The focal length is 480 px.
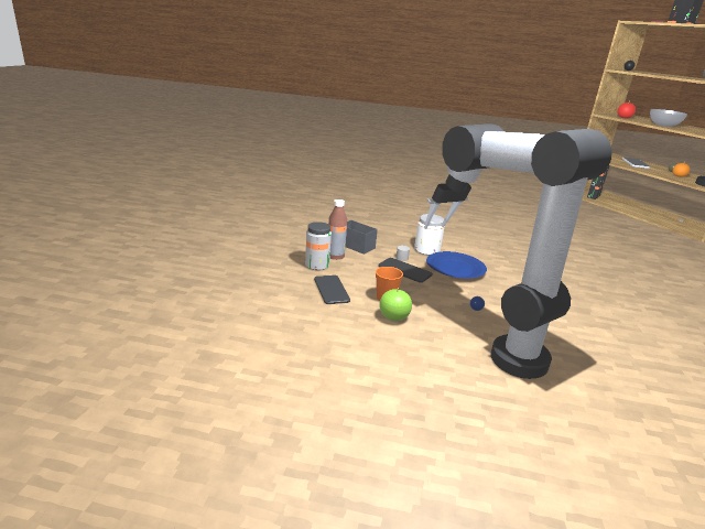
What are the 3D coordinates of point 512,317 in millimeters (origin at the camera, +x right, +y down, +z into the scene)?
(345, 115, 1042)

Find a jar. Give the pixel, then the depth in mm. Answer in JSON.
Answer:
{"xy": [430, 236], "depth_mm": 1575}

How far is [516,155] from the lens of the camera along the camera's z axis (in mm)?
970

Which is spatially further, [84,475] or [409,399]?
[409,399]

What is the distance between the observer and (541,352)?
1100 millimetres

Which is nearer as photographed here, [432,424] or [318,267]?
[432,424]

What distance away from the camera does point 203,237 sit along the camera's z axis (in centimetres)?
160.1

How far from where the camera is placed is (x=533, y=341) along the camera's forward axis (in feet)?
3.443

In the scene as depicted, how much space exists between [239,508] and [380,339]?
52.0cm

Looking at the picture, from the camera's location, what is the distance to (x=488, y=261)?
1.603 meters

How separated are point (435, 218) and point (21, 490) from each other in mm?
1256

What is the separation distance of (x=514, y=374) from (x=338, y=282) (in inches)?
21.23

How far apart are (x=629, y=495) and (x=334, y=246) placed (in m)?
0.976

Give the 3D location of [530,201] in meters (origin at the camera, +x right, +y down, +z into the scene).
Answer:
(0.823, -0.293, 2.241)

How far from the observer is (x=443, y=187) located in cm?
115.2

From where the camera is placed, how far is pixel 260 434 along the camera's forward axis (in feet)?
2.836

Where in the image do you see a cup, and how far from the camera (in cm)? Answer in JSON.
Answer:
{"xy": [387, 283], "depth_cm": 127.4}

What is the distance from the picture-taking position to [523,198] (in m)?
2.264

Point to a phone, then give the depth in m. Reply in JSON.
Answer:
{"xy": [332, 290], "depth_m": 1.334}

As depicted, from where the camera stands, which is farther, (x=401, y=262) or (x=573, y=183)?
(x=401, y=262)
